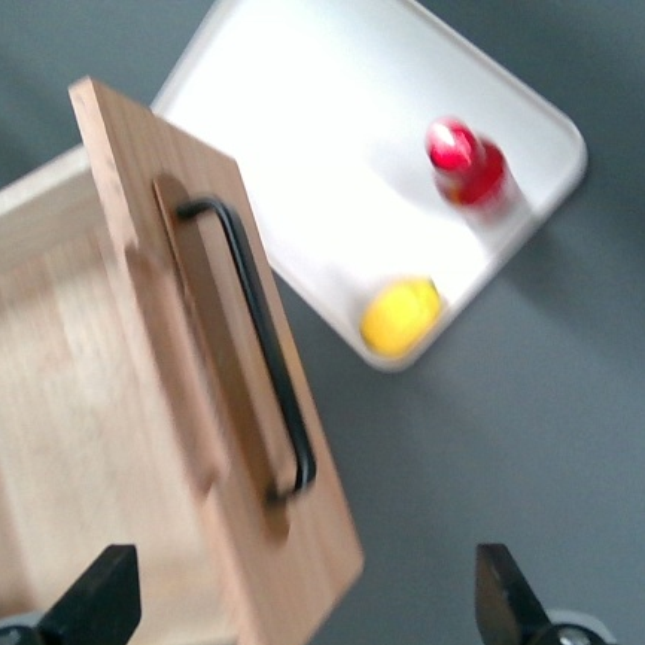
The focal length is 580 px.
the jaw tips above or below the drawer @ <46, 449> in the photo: below
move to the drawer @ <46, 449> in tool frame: 21.4cm left, 5.2cm down, 27.7cm forward
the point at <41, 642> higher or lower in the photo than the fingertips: lower
